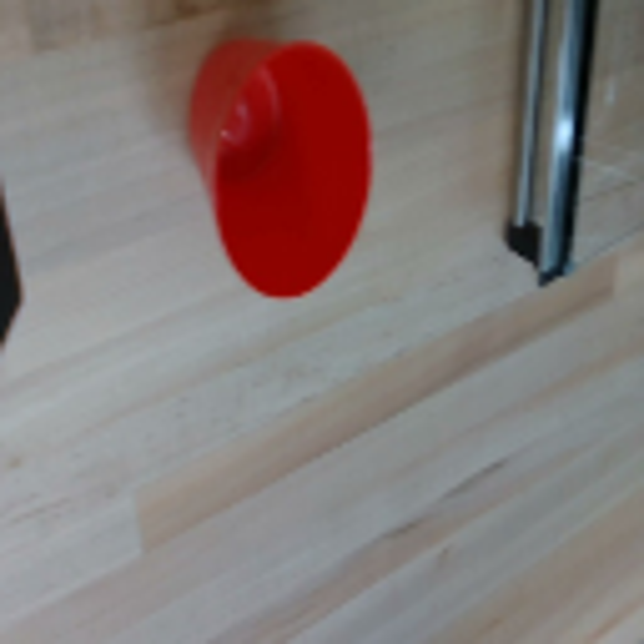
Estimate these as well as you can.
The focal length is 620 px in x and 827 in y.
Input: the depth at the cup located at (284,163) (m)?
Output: 0.325
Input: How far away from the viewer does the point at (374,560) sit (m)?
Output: 0.482
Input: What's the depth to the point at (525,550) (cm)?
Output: 58.6
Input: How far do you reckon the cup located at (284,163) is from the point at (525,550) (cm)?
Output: 40.3
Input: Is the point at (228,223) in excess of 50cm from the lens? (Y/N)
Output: N
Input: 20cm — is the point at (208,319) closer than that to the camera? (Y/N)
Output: N
